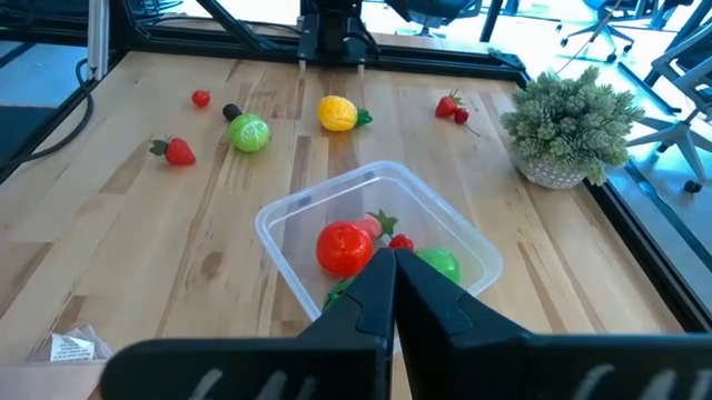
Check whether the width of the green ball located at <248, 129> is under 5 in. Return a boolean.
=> True
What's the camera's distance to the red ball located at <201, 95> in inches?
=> 21.2 in.
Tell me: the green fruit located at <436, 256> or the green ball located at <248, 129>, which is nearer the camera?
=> The green fruit is nearer the lens.
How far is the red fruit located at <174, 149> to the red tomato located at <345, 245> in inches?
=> Best guess: 10.1 in.
